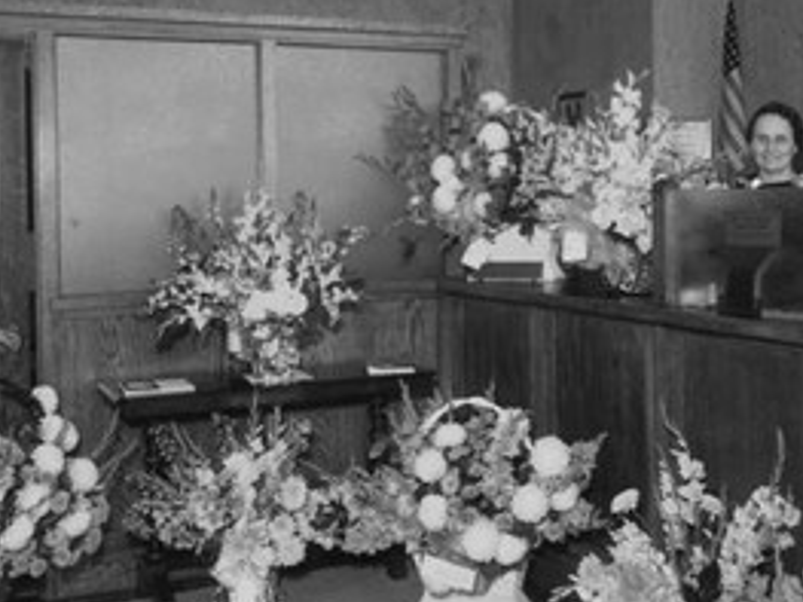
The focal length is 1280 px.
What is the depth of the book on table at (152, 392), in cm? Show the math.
Endpoints: (99, 392), (196, 387)
True size ≈ 28.9 cm
Apparent size = √((196 − 99)² + (392 − 387)²) = 97 px
Distance = focal length × true size ÷ apparent size = 1280 × 28.9 ÷ 97 = 381.4 cm
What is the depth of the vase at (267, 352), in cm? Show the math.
Endpoints: (226, 352), (303, 362)
True size ≈ 23.3 cm
Apparent size = √((303 − 226)² + (362 − 352)²) = 78 px
Distance = focal length × true size ÷ apparent size = 1280 × 23.3 ÷ 78 = 382.4 cm
